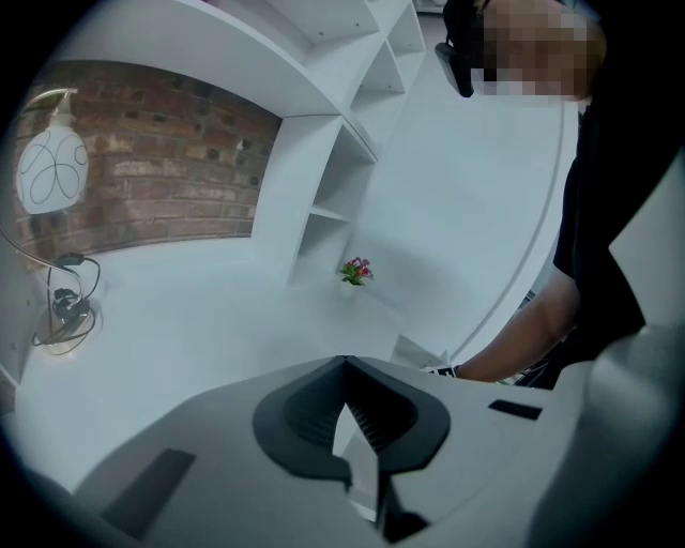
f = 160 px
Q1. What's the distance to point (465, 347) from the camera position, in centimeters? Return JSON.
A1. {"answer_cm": 82.1}

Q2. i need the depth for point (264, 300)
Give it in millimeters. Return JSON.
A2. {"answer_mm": 414}

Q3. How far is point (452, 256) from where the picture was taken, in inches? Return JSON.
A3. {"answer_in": 30.1}

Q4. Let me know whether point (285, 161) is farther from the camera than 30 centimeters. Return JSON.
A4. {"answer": true}

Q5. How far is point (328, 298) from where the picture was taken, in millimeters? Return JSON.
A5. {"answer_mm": 536}

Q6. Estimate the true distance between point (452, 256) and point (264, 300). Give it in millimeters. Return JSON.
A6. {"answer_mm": 874}

